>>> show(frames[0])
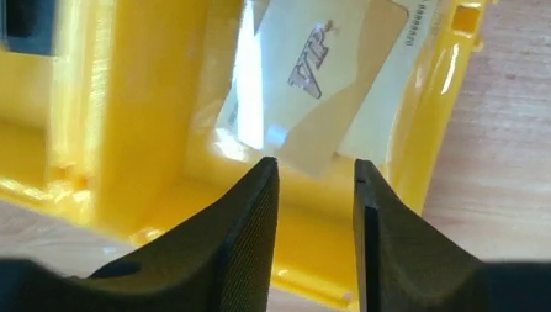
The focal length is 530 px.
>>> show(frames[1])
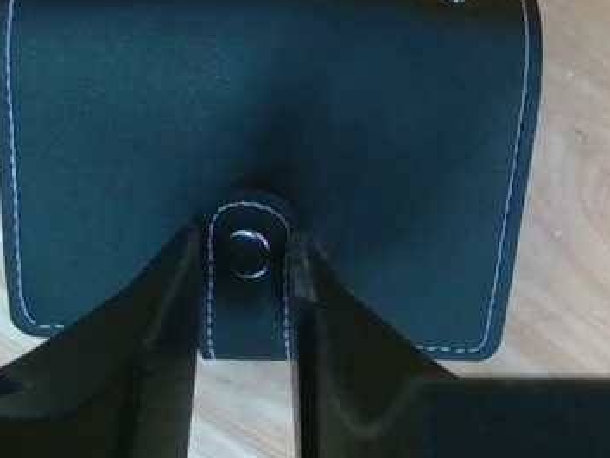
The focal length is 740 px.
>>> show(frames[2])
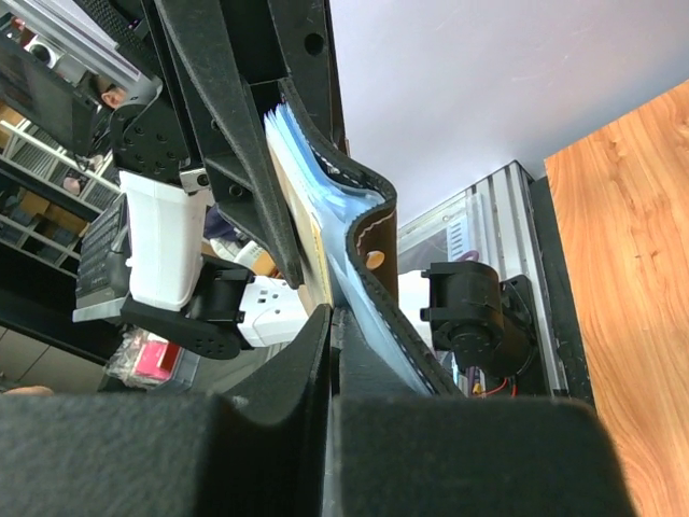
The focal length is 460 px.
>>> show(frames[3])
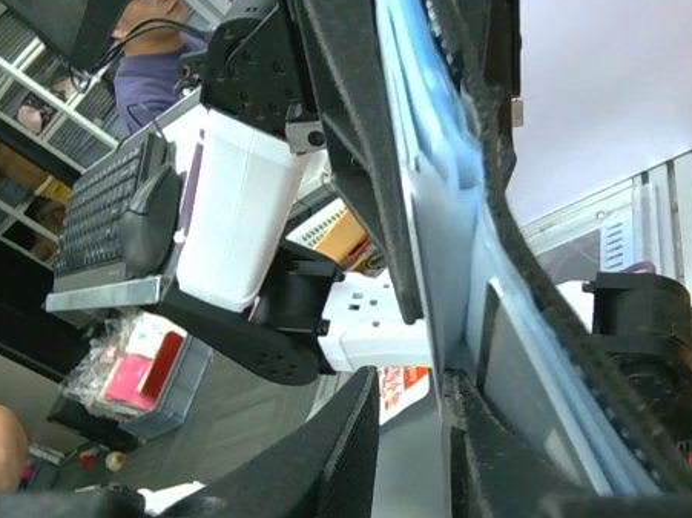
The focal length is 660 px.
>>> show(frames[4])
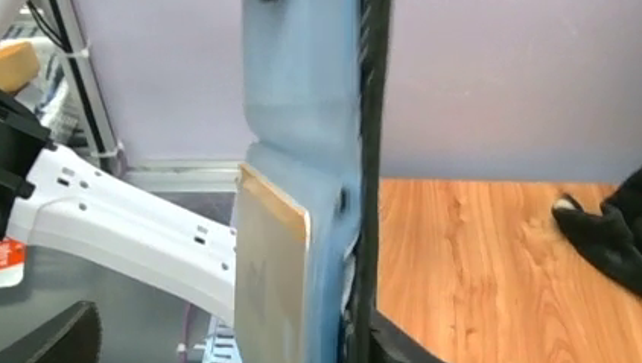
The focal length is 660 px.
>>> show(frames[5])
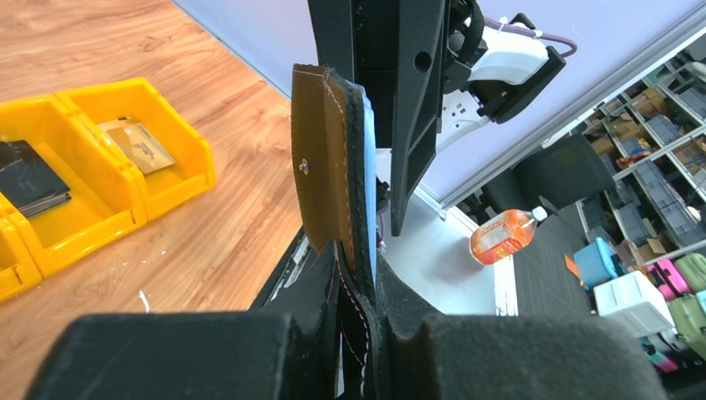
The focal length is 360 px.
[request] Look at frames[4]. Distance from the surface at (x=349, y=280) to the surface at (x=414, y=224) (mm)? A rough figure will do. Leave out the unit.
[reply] 634
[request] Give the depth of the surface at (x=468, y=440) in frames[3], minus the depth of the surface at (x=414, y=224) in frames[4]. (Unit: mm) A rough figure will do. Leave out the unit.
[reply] -640
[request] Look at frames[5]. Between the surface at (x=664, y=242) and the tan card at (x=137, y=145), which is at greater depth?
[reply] surface at (x=664, y=242)
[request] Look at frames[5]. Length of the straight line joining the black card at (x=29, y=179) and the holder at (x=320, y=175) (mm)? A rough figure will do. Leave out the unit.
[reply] 447
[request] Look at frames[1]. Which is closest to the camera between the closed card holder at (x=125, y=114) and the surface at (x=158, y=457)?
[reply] surface at (x=158, y=457)
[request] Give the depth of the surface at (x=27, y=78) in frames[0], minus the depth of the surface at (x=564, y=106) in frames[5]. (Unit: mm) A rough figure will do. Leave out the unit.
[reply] -487
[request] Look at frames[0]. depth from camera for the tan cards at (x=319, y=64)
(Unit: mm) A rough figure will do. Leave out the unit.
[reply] 211
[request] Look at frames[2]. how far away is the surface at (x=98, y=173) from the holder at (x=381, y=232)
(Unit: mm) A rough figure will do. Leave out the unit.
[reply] 4483
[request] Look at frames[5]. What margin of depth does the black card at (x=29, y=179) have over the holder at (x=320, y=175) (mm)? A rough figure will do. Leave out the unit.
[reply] 264
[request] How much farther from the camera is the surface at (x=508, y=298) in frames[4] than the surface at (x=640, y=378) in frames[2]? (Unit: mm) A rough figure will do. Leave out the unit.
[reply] 251
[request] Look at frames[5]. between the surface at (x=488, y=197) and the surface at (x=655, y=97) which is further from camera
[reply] surface at (x=655, y=97)
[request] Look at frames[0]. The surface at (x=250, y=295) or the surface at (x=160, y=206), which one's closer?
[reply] surface at (x=250, y=295)
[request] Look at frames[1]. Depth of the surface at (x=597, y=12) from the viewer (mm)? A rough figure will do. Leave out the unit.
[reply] 158
